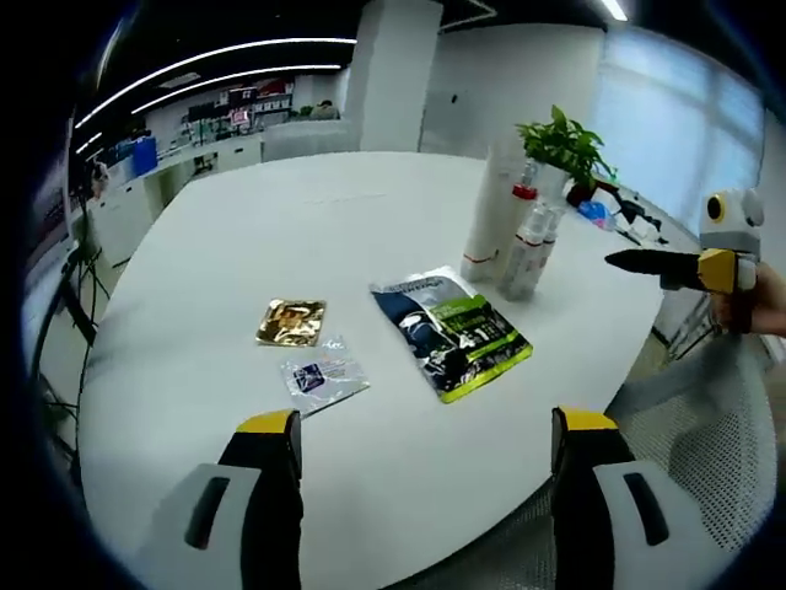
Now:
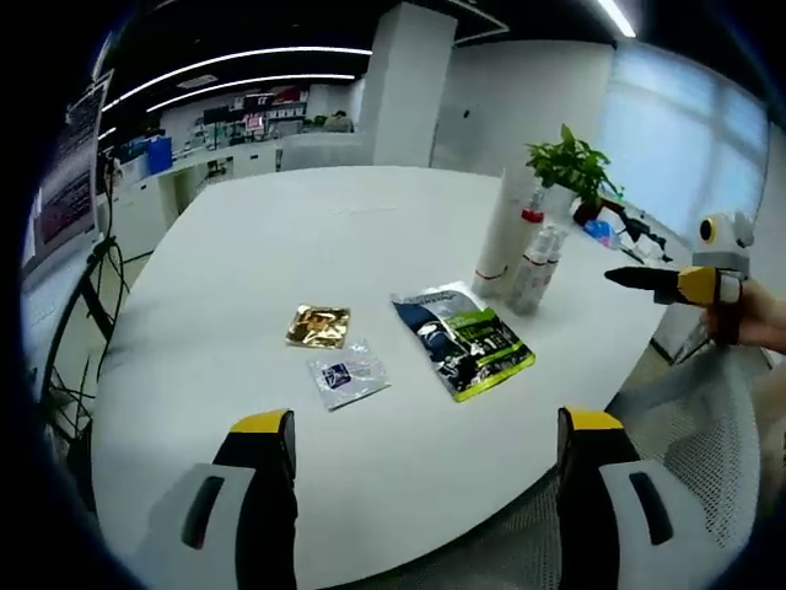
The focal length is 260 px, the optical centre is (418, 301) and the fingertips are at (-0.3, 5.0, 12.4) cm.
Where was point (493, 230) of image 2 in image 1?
[481, 211]
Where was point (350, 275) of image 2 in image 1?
[328, 265]
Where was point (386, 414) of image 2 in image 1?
[365, 420]
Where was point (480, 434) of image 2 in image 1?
[472, 439]
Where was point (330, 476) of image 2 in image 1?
[317, 483]
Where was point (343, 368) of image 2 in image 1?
[316, 369]
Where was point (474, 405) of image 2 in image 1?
[464, 405]
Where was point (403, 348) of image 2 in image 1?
[384, 343]
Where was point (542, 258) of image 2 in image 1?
[537, 239]
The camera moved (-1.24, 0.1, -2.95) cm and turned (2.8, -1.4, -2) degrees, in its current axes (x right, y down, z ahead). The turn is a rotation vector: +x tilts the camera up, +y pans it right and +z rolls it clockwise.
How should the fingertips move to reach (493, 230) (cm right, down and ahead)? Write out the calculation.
In image 1: (481, 211)
Lens distortion: small
With the camera's turn undone = (481, 211) rotated by (-2.8, 1.4, 2) degrees = (490, 227)
Parallax in x = 490 − 493 = -3 px, too small to triangulate
Estimated depth ≈ 30.6 cm
Right of the camera ≈ 9.3 cm
Down from the camera ≈ -8.9 cm
Offset = (right, down, depth) − fingertips = (9.3, -8.9, 30.6) − (-0.3, 5.0, 12.4) = (9.6, -13.9, 18.2) cm
Would closing now pinch that exact spot? no
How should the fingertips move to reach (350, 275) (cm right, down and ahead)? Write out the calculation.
In image 1: (328, 265)
Lens distortion: too large to triangulate
Estimated depth ≈ 35.6 cm
Right of the camera ≈ -9.5 cm
Down from the camera ≈ -3.6 cm
Offset = (right, down, depth) − fingertips = (-9.5, -3.6, 35.6) − (-0.3, 5.0, 12.4) = (-9.2, -8.6, 23.2) cm
Would closing now pinch that exact spot? no
